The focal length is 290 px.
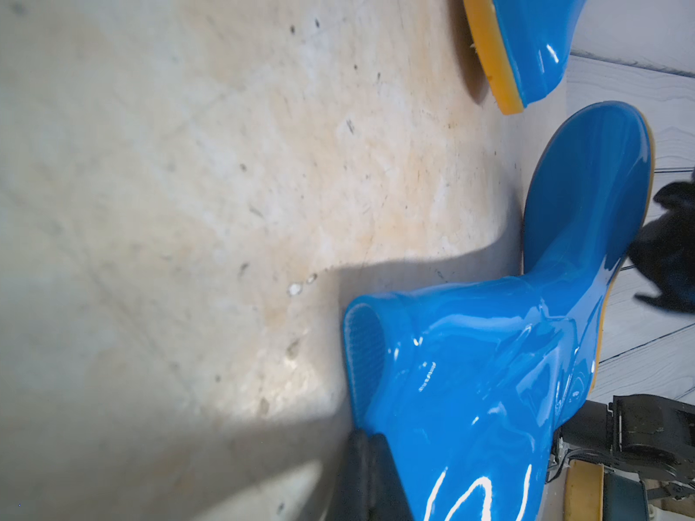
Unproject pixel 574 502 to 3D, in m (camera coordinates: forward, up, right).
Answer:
(0.576, -0.472, 0.472)

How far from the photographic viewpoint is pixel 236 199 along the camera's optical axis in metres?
0.06

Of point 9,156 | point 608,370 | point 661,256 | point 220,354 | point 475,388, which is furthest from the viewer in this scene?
point 608,370

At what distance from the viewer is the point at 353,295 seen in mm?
92

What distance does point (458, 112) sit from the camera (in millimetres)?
154

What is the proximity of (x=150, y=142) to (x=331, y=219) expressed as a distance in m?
0.04

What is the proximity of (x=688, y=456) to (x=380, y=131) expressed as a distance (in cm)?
46.2

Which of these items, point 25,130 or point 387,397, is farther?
point 387,397

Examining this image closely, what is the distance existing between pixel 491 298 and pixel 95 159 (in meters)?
0.12

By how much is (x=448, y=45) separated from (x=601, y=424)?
0.46 meters

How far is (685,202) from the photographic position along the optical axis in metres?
0.19

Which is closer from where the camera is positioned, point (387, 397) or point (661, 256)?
point (387, 397)

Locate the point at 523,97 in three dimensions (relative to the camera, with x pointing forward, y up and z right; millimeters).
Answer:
(148, 77, 90)

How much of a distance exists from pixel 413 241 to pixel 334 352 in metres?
0.06

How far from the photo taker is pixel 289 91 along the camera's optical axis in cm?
7.4

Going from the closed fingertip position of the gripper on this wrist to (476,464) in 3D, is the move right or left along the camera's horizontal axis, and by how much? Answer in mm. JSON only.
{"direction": "right", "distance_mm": 50}

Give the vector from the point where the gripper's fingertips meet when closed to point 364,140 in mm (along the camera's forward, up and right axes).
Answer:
(2, 90, 3)

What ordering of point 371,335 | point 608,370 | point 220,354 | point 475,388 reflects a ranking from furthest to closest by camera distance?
point 608,370
point 475,388
point 371,335
point 220,354

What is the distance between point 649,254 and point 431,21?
0.681 ft

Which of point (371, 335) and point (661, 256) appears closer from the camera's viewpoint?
point (371, 335)

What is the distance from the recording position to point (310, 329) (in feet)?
0.26

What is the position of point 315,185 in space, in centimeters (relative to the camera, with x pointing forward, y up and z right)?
(8.0, 1.9, -0.9)

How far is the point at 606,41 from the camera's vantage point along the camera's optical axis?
509 millimetres

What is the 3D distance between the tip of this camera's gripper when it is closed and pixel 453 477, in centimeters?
4.8

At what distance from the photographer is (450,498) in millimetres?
108

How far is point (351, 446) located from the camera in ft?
0.27

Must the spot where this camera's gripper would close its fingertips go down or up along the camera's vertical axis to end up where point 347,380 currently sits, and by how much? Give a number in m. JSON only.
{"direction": "up", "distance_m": 0.019}
